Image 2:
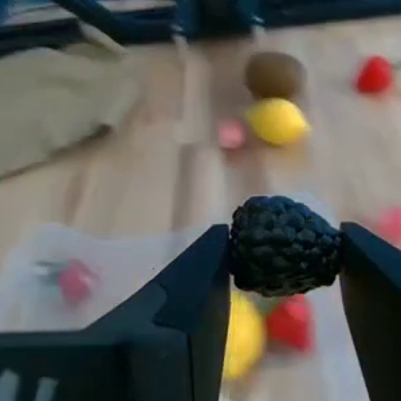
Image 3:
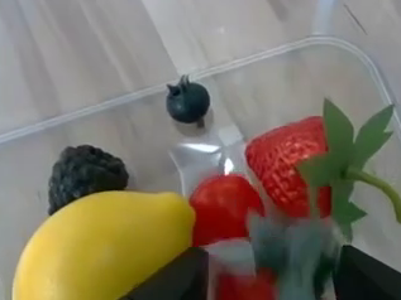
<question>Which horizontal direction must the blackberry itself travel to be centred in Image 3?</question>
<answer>Right.</answer>
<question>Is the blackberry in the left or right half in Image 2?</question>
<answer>Right.</answer>
